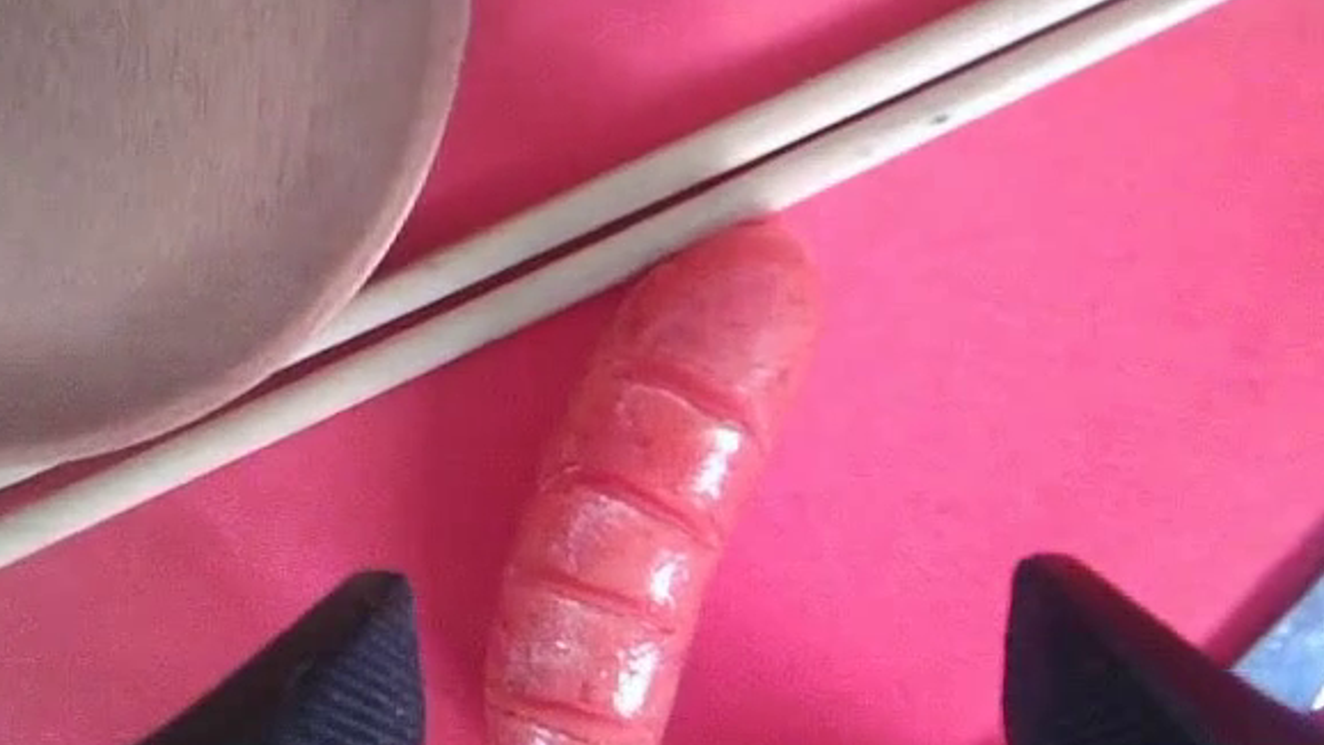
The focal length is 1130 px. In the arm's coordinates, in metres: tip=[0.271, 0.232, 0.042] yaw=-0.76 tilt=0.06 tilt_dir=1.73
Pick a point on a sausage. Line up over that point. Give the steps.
Sausage: pixel (633, 514)
Where the gripper would land: (717, 507)
Gap right in the image: about -0.011 m
Gap up in the image: about 0.000 m
Image right, in the arm's axes = (cos(yaw), sin(yaw)) = (cos(-0.76), sin(-0.76)) = (0.725, -0.689)
Image up, in the arm's axes = (-sin(yaw), cos(yaw)) = (0.689, 0.725)
Move = gap right * image right + gap up * image up = -0.011 * (0.725, -0.689) + 0.000 * (0.689, 0.725) = (-0.008, 0.008) m
Target = tip + move = (0.271, 0.232) + (-0.008, 0.008) = (0.263, 0.240) m
Distance to move = sqrt((-0.008)^2 + 0.008^2) = 0.011 m
Lined up already (within 0.02 m)? 0.011 < 0.02, so yes
